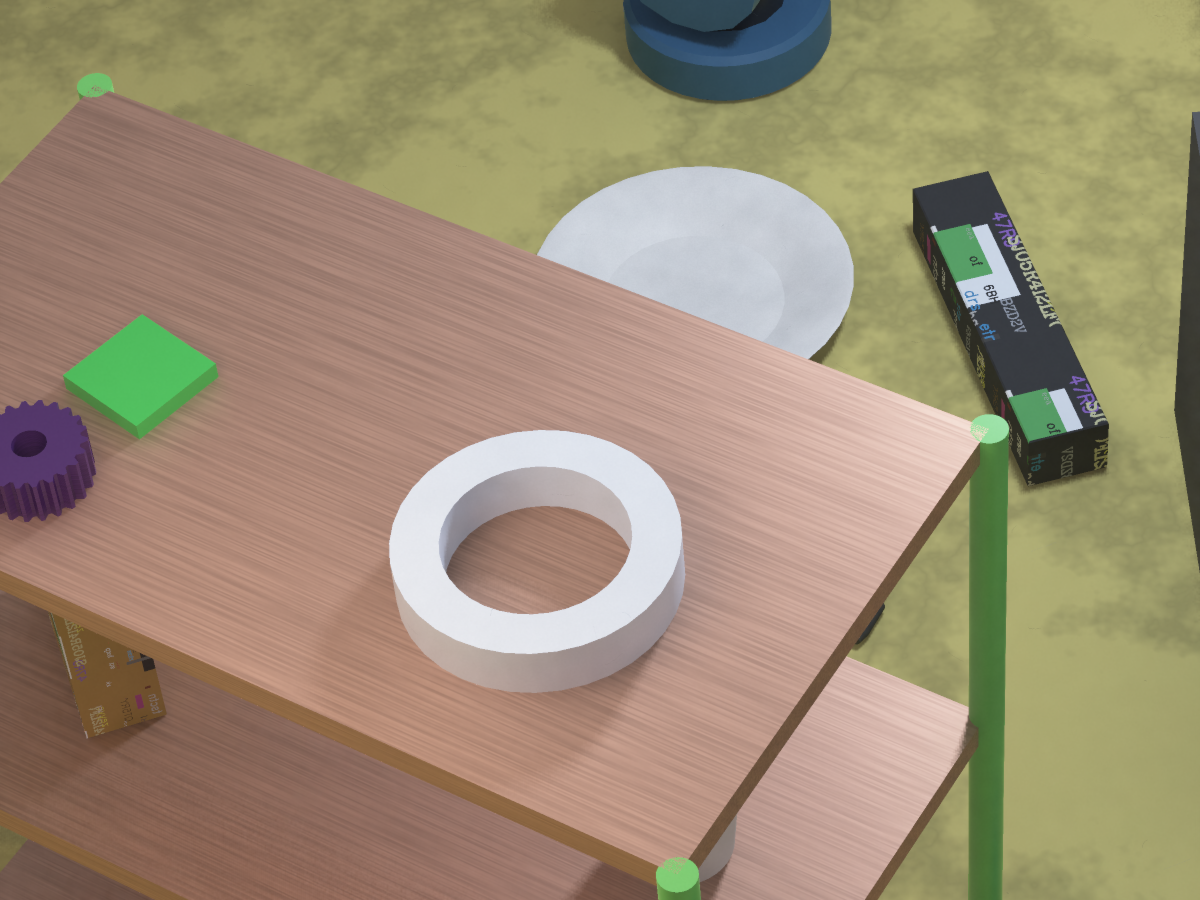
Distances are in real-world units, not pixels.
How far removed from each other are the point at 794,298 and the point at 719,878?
1.862 ft

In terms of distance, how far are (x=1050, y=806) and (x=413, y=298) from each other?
478 millimetres

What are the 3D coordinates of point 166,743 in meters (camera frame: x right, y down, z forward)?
(-0.193, 0.131, 1.742)

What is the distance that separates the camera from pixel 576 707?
1500mm

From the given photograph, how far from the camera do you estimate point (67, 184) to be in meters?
1.71

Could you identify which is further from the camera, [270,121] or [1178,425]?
[270,121]

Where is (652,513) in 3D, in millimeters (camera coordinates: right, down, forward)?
(21, 25, 1531)

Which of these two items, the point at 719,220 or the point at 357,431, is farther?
the point at 719,220

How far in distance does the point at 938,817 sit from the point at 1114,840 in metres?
0.09

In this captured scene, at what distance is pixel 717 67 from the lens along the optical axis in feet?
7.43

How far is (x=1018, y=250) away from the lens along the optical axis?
84.31 inches

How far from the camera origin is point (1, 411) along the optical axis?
1625mm

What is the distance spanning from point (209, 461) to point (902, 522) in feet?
0.94

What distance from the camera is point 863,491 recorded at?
5.129ft

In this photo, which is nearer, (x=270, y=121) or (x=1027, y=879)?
(x=1027, y=879)

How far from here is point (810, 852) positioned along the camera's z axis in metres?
1.68

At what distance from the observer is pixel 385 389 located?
1619 mm
